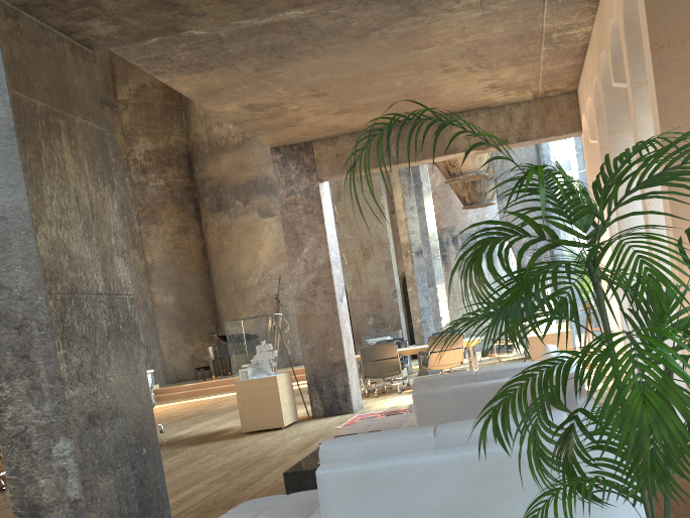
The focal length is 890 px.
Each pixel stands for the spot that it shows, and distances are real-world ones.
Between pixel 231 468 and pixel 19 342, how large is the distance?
4.04 meters

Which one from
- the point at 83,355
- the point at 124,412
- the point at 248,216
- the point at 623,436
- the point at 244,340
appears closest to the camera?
the point at 623,436

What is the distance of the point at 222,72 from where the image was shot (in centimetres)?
910

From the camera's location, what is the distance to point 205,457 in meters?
9.95

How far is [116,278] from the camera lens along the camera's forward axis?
5.92 metres

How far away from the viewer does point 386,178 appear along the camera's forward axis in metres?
27.0

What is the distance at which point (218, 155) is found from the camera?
2745 cm

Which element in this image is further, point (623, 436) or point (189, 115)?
point (189, 115)

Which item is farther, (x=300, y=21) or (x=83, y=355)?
(x=300, y=21)

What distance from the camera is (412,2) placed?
7.92 meters

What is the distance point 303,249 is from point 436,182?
540 inches

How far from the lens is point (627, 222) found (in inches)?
358

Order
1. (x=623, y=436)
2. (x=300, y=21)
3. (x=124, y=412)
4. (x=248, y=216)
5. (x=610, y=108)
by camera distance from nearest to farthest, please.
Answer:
(x=623, y=436)
(x=124, y=412)
(x=300, y=21)
(x=610, y=108)
(x=248, y=216)

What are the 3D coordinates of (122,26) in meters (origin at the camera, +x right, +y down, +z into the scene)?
(-1.38, -1.42, 5.88)

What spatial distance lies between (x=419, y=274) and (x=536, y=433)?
15768 millimetres

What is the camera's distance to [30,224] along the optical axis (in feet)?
16.6

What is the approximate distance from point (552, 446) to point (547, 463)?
0.79 metres

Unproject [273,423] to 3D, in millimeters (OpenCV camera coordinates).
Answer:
(-962, 2193, 11719)

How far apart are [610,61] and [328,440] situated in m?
5.66

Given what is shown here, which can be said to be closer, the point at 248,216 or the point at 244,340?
the point at 248,216

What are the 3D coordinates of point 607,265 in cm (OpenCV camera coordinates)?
(72, 2, 241)

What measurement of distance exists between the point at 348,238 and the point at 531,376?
17.2 metres

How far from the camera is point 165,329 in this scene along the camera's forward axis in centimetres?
2767
